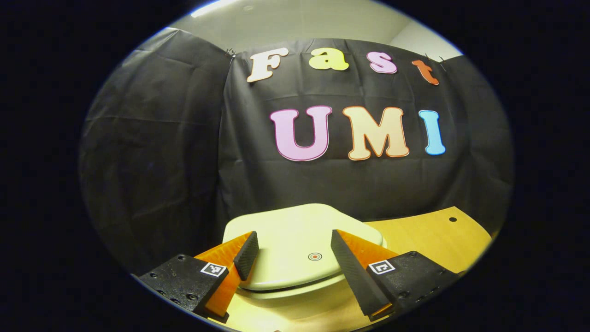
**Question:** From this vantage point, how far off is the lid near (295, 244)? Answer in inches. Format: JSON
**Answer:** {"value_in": 5.8}

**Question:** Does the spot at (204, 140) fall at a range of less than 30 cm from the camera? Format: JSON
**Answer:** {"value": false}

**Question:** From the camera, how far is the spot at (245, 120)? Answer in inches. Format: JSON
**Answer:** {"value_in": 27.8}

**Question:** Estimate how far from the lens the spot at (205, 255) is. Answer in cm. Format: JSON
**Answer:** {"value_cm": 7.9}

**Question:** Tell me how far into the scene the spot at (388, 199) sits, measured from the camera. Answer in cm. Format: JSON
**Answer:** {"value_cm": 60.4}

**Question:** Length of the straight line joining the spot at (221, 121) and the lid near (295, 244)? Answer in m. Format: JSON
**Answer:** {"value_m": 0.831}

